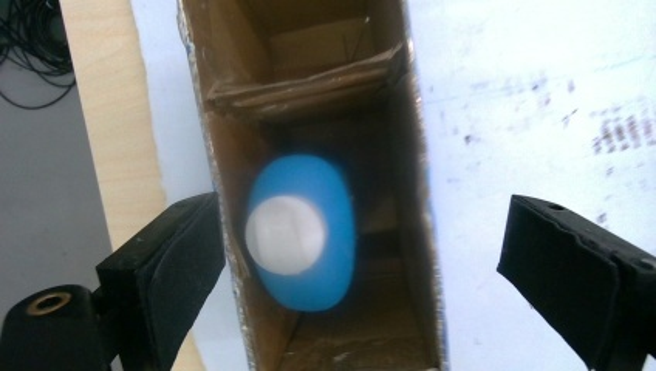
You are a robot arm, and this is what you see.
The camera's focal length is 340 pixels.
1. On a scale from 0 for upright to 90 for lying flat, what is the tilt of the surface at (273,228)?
85 degrees.
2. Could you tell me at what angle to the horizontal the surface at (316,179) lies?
53 degrees.
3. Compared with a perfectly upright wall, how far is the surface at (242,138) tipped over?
3 degrees.
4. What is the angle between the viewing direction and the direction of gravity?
7 degrees.
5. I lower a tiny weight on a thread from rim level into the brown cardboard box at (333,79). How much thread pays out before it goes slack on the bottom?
7 in.
